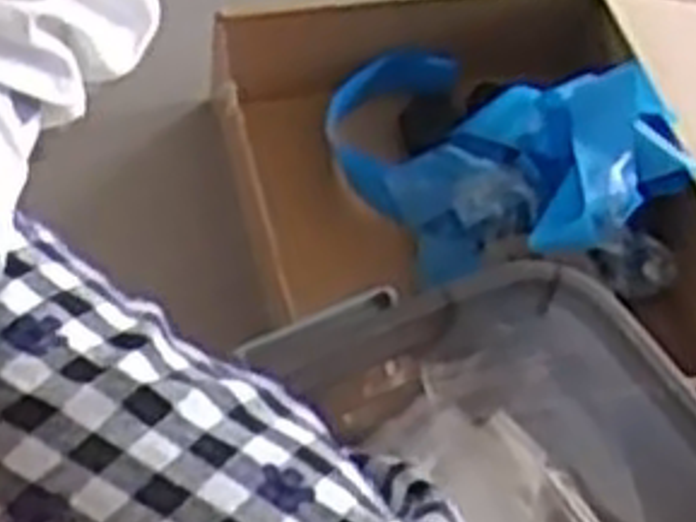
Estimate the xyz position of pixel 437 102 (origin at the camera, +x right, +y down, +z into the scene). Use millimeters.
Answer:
(62, -111, 1116)

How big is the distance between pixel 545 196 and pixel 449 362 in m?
0.201

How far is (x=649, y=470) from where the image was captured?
0.776 metres

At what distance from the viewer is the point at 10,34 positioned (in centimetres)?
27.0

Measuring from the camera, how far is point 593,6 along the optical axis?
1096 mm

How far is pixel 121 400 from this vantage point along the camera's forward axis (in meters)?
0.293

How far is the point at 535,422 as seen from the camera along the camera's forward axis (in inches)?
32.68

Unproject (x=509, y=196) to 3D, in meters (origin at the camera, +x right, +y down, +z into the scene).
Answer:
(0.100, -0.040, 0.996)

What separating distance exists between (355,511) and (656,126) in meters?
0.757

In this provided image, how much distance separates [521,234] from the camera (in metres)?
1.002

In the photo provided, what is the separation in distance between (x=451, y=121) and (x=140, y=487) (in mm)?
846

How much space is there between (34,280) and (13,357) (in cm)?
2.2

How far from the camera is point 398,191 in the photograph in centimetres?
103.4

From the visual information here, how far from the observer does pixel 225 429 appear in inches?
11.71

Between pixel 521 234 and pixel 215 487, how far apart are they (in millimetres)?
732

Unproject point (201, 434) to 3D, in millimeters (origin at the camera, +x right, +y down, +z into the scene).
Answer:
(-27, 32, 293)

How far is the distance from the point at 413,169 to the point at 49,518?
758 mm

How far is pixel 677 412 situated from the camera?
746mm
